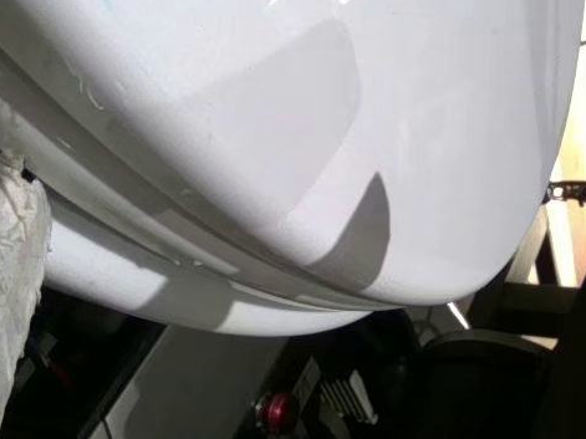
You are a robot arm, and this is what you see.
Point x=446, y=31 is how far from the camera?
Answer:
18.8 centimetres
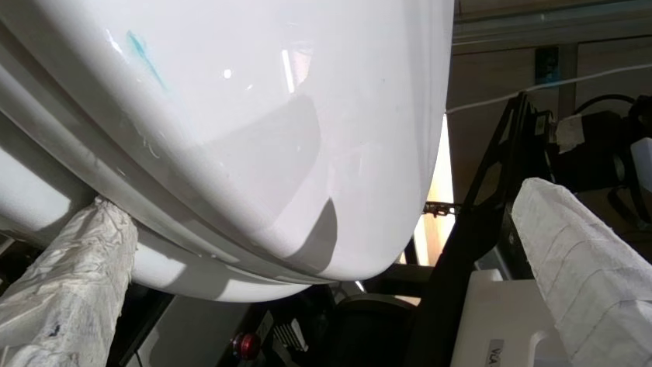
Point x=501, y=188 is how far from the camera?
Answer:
50.0 centimetres
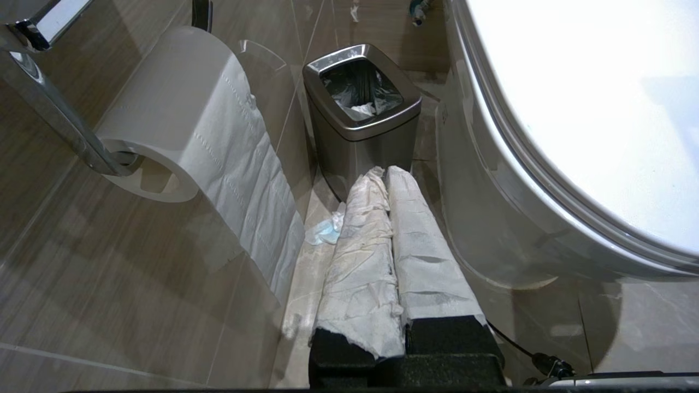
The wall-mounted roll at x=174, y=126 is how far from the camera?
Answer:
20.0 centimetres
